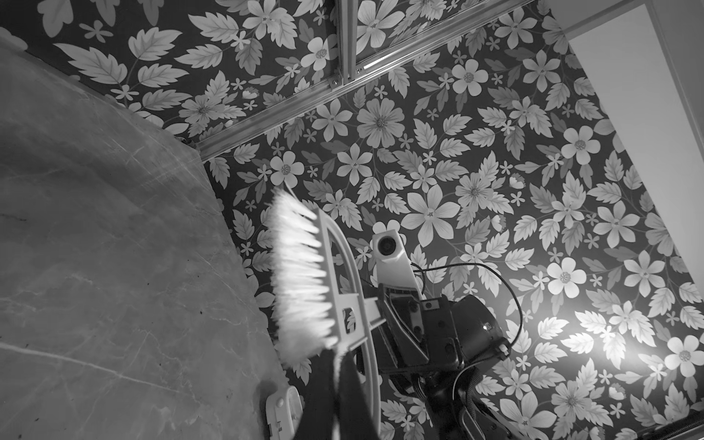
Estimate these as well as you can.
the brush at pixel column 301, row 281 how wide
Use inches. Something like 0.9 in.
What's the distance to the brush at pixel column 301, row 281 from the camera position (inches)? 3.8 in from the camera.
